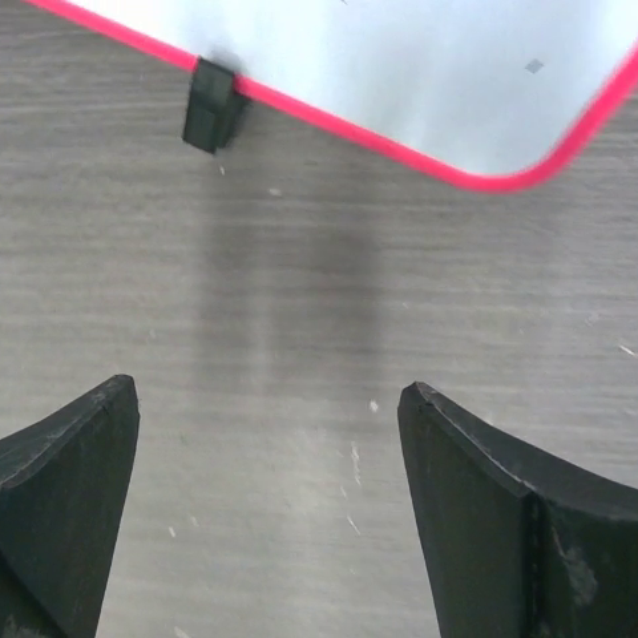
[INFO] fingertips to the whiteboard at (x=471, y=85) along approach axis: 10.8 cm
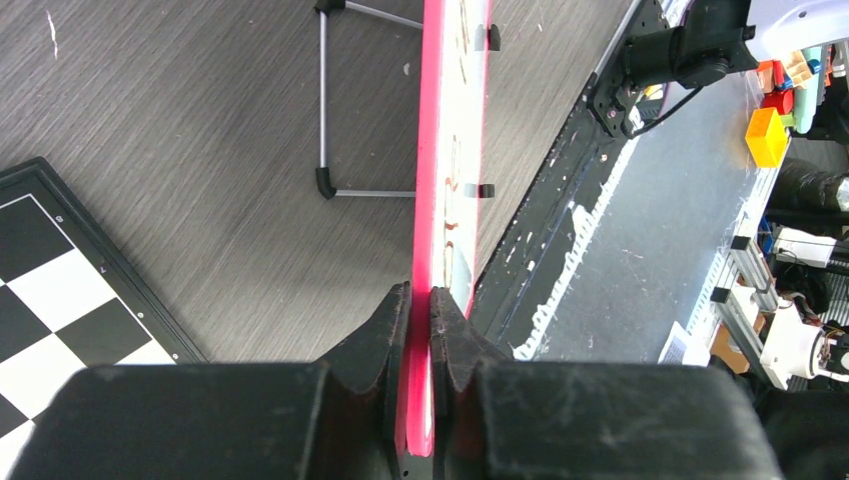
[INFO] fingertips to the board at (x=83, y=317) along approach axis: 4.7 cm
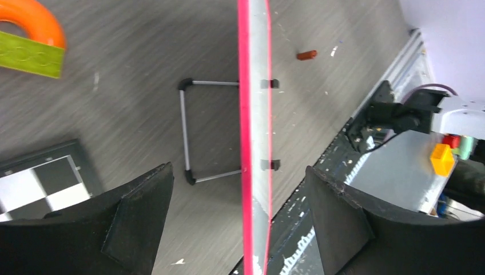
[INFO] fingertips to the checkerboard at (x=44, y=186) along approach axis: 5.2 cm
